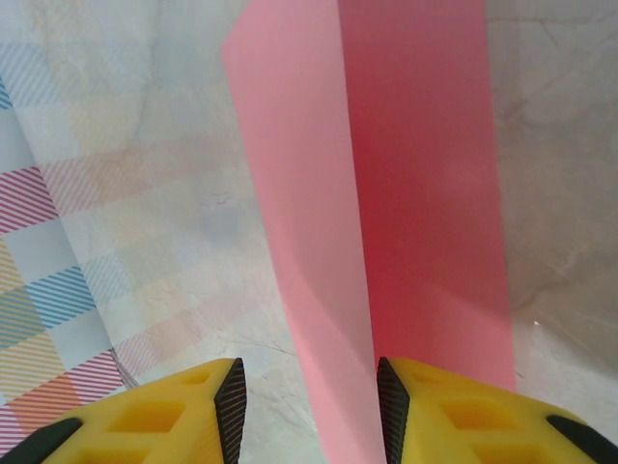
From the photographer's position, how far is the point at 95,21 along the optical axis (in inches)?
8.50

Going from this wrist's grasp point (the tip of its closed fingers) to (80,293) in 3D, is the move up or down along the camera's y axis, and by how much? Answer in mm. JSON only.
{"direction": "down", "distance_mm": 71}

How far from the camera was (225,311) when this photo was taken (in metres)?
0.23

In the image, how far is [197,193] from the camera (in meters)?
0.20

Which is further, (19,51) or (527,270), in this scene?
(19,51)

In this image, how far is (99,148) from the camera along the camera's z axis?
0.30 meters

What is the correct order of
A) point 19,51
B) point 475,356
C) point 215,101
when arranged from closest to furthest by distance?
point 475,356
point 215,101
point 19,51

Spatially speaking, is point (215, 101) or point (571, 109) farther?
point (215, 101)

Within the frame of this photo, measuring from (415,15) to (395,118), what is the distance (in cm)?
2.3

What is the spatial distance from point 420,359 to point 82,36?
26.9cm

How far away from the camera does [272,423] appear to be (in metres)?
0.24

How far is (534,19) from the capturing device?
0.229 feet

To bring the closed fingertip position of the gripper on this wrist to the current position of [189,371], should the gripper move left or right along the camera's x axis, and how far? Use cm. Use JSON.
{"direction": "left", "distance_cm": 2.6}

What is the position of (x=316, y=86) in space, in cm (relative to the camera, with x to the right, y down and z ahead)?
(0.3, -4.4, 11.3)

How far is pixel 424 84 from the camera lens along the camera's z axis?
8.9 cm

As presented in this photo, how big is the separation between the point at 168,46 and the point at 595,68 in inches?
6.30

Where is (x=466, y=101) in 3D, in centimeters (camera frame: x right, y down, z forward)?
(3.6, -2.9, 8.4)

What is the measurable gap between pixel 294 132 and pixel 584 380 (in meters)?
0.10

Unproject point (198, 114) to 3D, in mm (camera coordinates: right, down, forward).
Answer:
(-48, -53, 170)

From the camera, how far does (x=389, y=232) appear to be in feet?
0.37

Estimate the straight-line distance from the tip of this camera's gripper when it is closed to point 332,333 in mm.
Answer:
62

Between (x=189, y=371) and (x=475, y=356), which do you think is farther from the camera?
(x=475, y=356)

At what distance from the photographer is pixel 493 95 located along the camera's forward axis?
3.12 inches

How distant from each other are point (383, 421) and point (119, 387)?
2.593 ft

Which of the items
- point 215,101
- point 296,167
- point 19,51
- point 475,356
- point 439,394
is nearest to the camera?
point 439,394

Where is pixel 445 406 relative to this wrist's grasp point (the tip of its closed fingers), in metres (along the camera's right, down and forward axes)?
(0.024, -0.004, -0.025)

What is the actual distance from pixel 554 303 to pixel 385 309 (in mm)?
51
